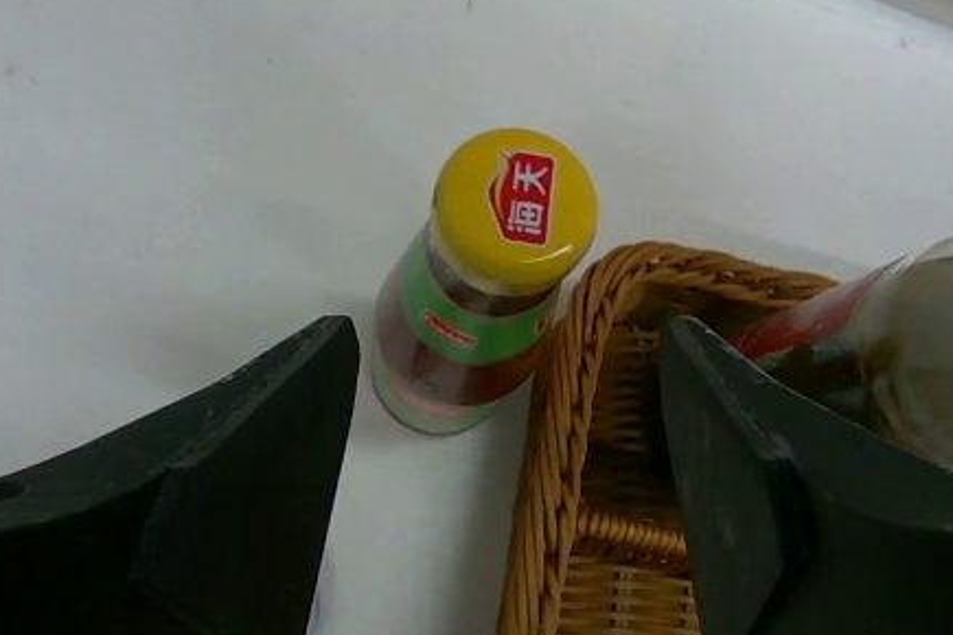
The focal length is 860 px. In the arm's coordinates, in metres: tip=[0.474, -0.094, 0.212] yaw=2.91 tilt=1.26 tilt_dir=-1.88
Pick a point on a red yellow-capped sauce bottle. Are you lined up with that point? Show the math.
Red yellow-capped sauce bottle: at (483, 287)
Going straight down, the gripper lands at: (402, 465)
Gap right in the image ≈ 0.000 m
Gap up in the image ≈ 0.014 m
Image right, in the arm's axes = (cos(yaw), sin(yaw)) = (cos(2.91), sin(2.91)) = (-0.973, 0.230)
Image up, in the arm's axes = (-sin(yaw), cos(yaw)) = (-0.230, -0.973)
Move = gap right × image right + gap up × image up = 0.000 × (-0.973, 0.230) + 0.014 × (-0.230, -0.973) = (-0.003, -0.014) m
Goal = tip + move = (0.474, -0.094) + (-0.003, -0.014) = (0.471, -0.108) m
Distance to move = √((-0.003)² + (-0.014)²) = 0.014 m
Lined up (within 0.02 m)? 0.014 < 0.02, so yes
